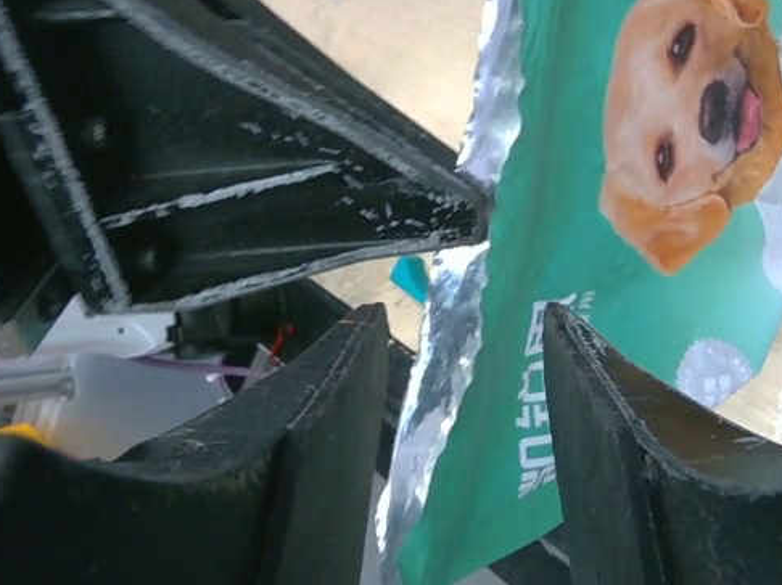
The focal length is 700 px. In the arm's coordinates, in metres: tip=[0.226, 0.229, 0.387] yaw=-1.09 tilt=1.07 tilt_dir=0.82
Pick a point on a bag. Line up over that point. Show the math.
Bag: at (636, 143)
Going straight down, the gripper lands at: (754, 351)
Offset right in the image: about 0.017 m (as if seen from straight overhead; perspective puts the point's pixel left of the landing spot)
Offset up in the image: about 0.065 m
Image right, in the arm's axes = (cos(yaw), sin(yaw)) = (cos(-1.09), sin(-1.09)) = (0.462, -0.887)
Image up, in the arm's axes = (-sin(yaw), cos(yaw)) = (0.887, 0.462)
Move = offset right * image right + offset up * image up = 0.017 * (0.462, -0.887) + 0.065 * (0.887, 0.462) = (0.066, 0.015) m
New position = tip + move = (0.226, 0.229) + (0.066, 0.015) = (0.292, 0.244) m
Distance to move = sqrt(0.066^2 + 0.015^2) = 0.068 m
Already lined up (within 0.02 m)? 0.068 >= 0.02, so no
